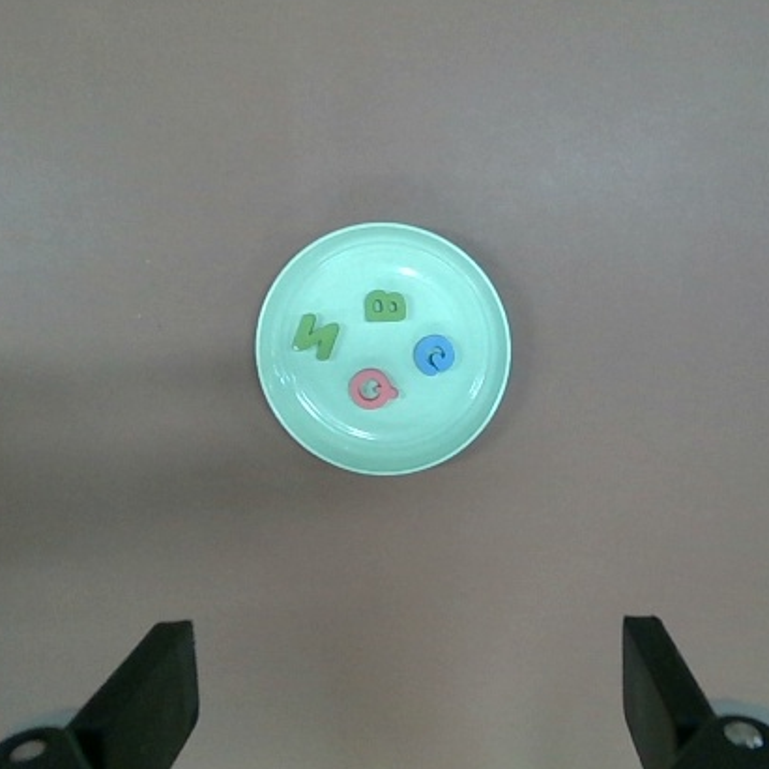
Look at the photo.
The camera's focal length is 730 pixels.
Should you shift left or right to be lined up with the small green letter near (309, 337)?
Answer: Left.
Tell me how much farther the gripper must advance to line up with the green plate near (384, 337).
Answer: ~42.7 centimeters.
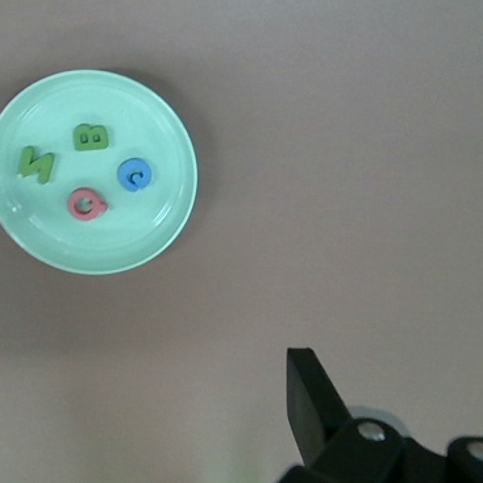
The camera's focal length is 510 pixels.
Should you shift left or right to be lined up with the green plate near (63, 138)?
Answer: Left.
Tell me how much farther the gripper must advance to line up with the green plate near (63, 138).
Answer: ~33.2 centimeters.
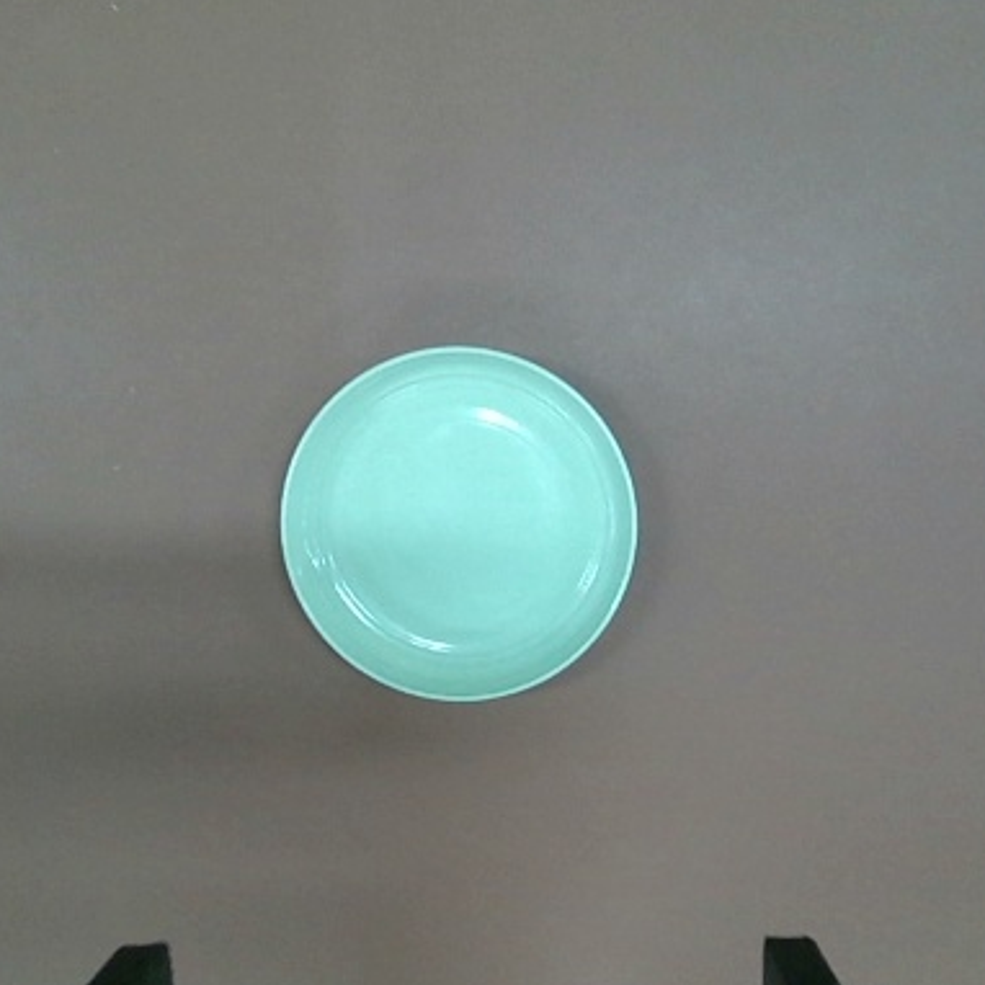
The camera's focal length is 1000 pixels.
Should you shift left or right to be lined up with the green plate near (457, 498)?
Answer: Left.
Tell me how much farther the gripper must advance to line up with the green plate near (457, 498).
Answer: ~42.1 centimeters.
